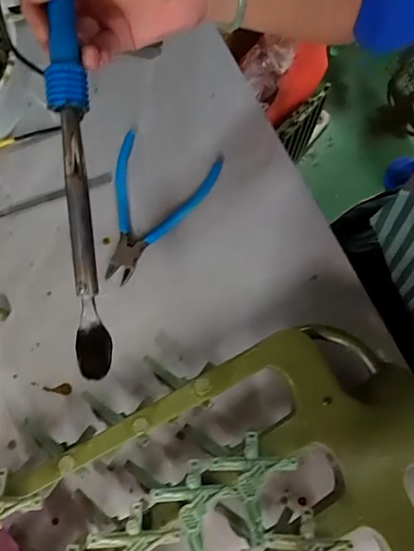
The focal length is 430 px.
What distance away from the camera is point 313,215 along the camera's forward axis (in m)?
0.41

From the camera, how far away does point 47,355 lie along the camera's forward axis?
0.39 metres

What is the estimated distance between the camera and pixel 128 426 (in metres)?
0.31

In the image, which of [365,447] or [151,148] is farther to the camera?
[151,148]

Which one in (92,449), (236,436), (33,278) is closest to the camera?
(92,449)

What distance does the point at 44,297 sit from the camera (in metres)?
0.40

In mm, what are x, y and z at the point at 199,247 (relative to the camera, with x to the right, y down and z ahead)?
(-7, -26, 411)

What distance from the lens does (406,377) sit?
317 mm

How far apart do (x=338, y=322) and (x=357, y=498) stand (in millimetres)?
147

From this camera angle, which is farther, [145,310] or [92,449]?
[145,310]

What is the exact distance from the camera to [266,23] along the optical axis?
0.36 meters

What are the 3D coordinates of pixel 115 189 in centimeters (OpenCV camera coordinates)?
(-9.1, -8.5, 42.8)

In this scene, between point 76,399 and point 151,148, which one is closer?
point 76,399

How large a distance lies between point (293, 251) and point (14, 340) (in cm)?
27.0

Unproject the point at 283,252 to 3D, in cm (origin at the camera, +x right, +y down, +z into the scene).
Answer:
(7.2, -2.1, 40.6)

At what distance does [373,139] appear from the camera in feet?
4.16

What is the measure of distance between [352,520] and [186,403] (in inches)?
5.64

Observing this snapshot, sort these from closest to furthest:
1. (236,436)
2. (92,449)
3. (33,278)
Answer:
1. (92,449)
2. (236,436)
3. (33,278)

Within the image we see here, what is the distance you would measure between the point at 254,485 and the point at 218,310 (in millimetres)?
158

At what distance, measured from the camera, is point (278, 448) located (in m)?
0.31

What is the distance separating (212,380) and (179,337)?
7.7cm

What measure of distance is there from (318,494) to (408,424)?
106 millimetres

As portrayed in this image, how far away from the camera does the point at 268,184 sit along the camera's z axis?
1.383 feet
